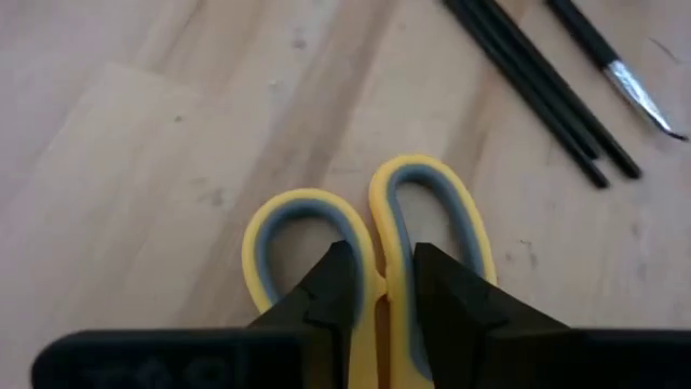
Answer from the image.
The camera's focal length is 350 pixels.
<question>From this vantage point, how far off is the point at (25, 303) in mm? A rough figure will do. Answer in a sentence.</question>
<answer>The depth of the point at (25, 303) is 82 millimetres.</answer>
<question>Please report the distance between the lens and the yellow scissors at (366, 243). [mm] A rough figure will do. Answer in a sentence.</question>
<answer>The depth of the yellow scissors at (366, 243) is 89 millimetres.</answer>
<question>Tell me the distance between the camera and the point at (110, 252). [mm] A rough figure will do. Answer in a sentence.</question>
<answer>The estimated depth of the point at (110, 252) from the camera is 88 millimetres.</answer>
<question>The point at (53, 204) is how far from the camera in mm? A rough figure will do. Answer in a sentence.</question>
<answer>The camera is separated from the point at (53, 204) by 88 millimetres.</answer>
